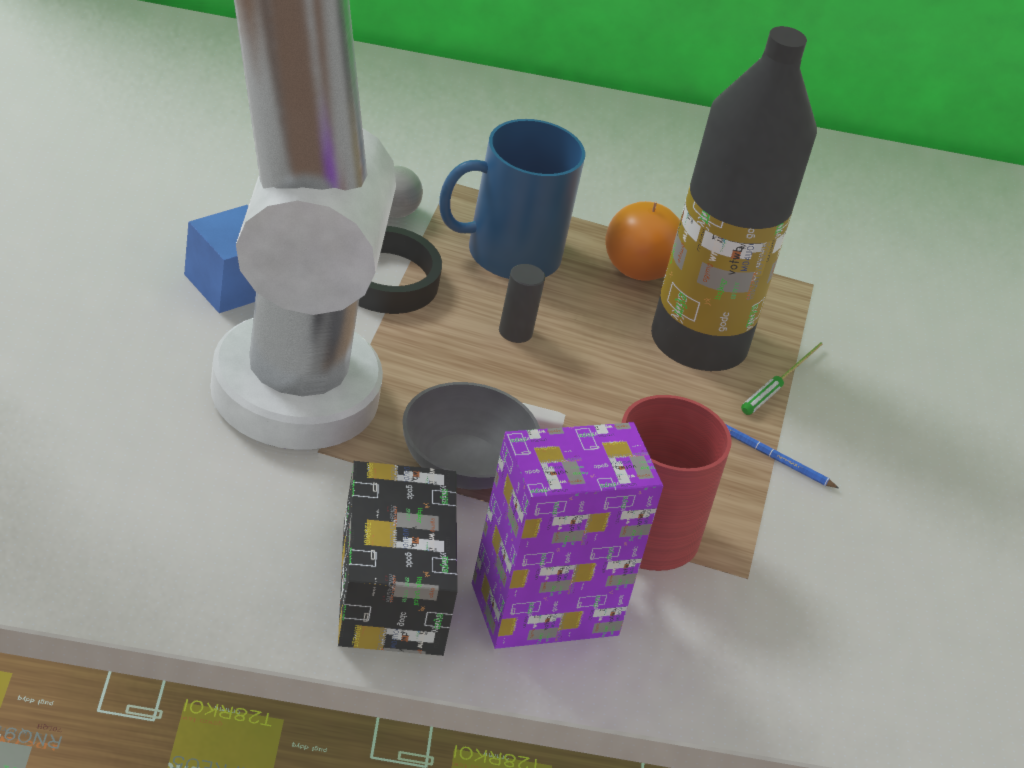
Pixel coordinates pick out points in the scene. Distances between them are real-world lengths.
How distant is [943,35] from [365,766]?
1.040 meters

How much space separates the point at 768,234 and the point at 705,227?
52 mm

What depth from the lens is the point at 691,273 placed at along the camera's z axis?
175.4cm

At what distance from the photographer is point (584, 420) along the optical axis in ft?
5.686

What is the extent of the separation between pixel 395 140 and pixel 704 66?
0.339 m

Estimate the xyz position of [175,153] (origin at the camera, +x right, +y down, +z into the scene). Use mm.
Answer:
(-309, -211, 1920)

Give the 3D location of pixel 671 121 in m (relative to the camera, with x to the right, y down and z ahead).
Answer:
(0.160, -0.263, 2.098)

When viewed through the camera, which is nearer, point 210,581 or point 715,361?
point 210,581

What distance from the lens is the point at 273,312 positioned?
1601 mm

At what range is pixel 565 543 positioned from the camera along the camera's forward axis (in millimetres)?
1469

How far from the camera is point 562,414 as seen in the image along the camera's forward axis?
1714mm

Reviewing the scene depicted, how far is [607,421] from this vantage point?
5.699 feet

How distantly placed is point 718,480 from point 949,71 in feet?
2.300

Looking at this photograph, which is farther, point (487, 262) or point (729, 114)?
point (487, 262)

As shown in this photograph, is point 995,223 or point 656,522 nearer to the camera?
point 656,522

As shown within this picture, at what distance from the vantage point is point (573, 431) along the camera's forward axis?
4.863ft

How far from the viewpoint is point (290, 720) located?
2438 millimetres
